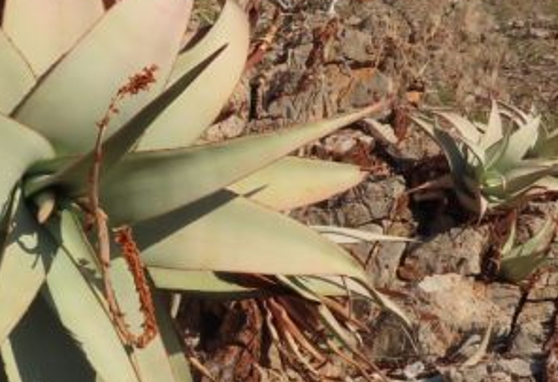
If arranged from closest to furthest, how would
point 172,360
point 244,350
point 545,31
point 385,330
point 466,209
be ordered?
point 172,360, point 244,350, point 385,330, point 466,209, point 545,31

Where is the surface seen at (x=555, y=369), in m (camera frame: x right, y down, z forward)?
(0.82, 0.56, 2.28)

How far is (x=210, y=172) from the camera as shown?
1.36m

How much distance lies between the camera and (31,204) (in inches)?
53.9

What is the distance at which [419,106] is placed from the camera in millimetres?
4149

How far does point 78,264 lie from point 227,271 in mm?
416

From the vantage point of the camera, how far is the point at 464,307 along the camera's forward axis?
2847 mm

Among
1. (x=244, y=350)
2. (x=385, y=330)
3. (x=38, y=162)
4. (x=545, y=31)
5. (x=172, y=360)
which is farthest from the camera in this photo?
(x=545, y=31)

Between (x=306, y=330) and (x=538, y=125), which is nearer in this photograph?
(x=306, y=330)

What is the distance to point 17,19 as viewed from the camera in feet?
5.19

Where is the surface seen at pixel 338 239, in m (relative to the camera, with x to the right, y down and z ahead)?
(0.18, 0.16, 2.24)

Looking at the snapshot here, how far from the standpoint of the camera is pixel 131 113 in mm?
1468

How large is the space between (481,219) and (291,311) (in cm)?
163

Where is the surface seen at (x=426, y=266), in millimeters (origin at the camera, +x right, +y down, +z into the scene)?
(621, 338, 3154)

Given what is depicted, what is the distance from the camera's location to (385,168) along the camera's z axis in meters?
3.37

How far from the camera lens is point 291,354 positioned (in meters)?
2.09

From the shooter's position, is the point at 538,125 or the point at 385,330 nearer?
the point at 385,330

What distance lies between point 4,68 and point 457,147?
2.41 meters

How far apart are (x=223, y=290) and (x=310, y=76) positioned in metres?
1.70

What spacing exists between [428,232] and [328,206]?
490 mm

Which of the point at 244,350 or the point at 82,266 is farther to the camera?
the point at 244,350

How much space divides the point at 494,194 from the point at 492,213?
3.6 inches

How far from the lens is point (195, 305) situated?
2163 mm
